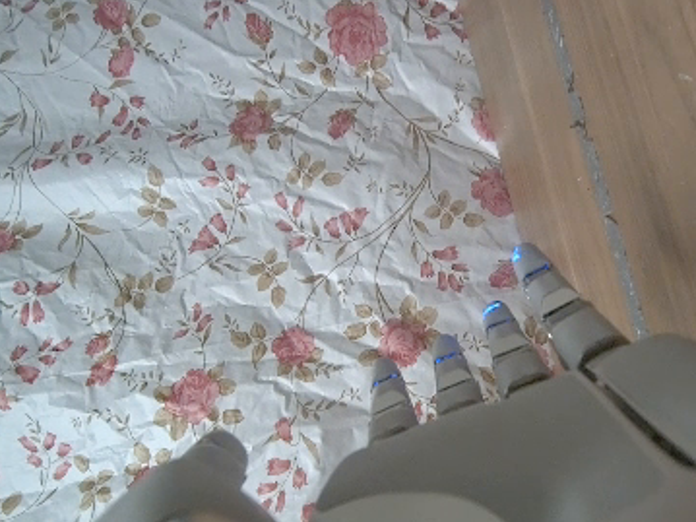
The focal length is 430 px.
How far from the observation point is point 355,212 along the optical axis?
1.750 ft

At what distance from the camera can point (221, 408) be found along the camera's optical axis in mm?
494

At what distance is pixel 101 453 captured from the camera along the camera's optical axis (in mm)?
528

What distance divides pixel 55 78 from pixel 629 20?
70.4cm

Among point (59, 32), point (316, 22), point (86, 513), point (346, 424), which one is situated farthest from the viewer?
point (59, 32)

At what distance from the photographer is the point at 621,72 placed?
0.634 feet

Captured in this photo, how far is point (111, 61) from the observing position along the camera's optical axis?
665mm

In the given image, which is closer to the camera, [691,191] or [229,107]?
[691,191]

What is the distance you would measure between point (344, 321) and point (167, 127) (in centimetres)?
32.9

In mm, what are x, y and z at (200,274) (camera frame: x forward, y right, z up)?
(566, -165, -18)

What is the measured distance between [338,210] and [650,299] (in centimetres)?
38.3

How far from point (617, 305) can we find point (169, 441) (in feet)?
1.519

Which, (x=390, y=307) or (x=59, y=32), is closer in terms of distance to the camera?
(x=390, y=307)

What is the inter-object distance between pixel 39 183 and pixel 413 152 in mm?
463

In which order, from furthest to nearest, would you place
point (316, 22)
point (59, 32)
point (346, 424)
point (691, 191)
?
point (59, 32), point (316, 22), point (346, 424), point (691, 191)

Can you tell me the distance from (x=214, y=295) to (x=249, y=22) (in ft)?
1.081

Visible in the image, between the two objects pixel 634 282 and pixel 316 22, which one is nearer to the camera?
pixel 634 282

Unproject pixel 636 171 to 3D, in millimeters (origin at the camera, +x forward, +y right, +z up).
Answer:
(193, 142, 41)

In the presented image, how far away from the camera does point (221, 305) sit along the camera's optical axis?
545mm

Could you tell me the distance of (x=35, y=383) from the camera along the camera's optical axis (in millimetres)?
560

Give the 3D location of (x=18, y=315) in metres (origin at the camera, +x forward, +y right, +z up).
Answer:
(0.596, -0.366, -0.063)

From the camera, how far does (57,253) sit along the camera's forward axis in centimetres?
61.9

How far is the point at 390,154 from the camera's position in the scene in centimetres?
54.4
